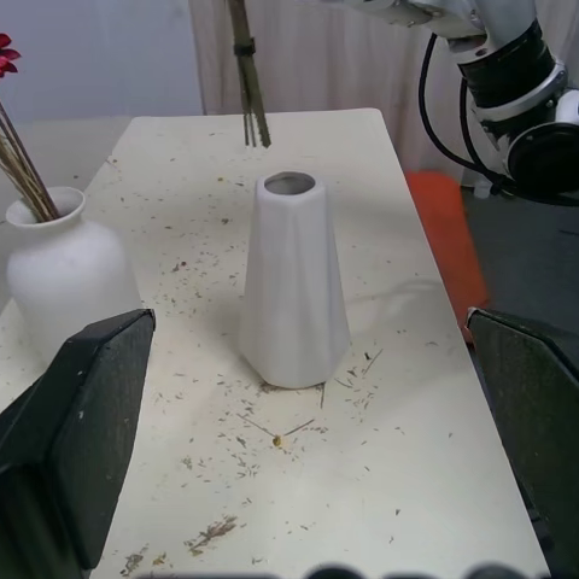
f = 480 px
Jaw opening for the vase at (294, 332)? 2.2 in
The vase at (294, 332) length? 5.4 in
What depth would a depth sensor at the camera report for the vase at (294, 332)? 11.4 in
